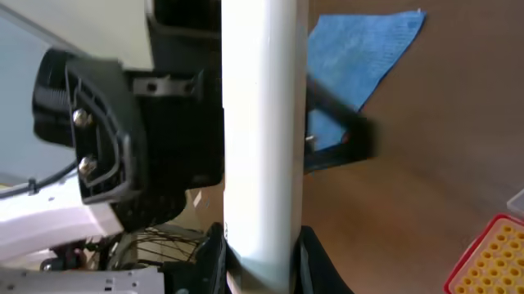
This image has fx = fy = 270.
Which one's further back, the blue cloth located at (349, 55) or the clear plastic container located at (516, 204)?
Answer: blue cloth
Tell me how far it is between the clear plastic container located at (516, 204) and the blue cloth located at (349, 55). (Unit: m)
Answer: 0.384
